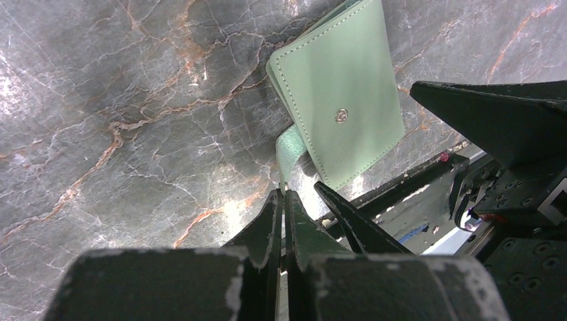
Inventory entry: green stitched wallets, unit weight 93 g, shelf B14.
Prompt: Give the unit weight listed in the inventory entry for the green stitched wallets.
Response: The listed unit weight is 93 g.

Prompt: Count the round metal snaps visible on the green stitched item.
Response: There is one round metal snap visible.

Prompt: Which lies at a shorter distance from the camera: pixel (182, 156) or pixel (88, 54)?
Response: pixel (88, 54)

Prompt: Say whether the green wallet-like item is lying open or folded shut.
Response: Folded shut

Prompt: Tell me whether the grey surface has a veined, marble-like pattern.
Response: Yes, the grey surface has a veined, marble-like pattern.

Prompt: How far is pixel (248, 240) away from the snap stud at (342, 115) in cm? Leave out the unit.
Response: 10.9

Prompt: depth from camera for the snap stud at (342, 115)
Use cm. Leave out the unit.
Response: 17.1

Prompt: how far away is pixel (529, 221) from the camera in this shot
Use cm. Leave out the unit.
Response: 13.9

